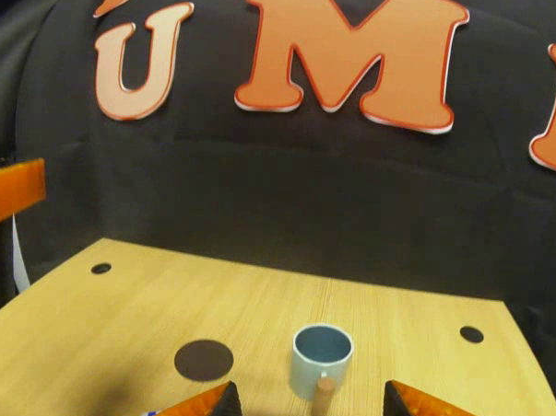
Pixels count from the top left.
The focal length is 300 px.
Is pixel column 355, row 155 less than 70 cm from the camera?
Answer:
Yep
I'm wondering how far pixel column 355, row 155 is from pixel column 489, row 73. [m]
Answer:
It comes to 0.296 m.
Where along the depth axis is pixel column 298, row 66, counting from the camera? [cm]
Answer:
I'd estimate 42.9 cm.
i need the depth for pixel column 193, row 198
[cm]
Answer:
58.5 cm, roughly.
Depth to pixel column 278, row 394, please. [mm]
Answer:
About 289 mm from the camera.
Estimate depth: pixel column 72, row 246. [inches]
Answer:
23.9 in from the camera.
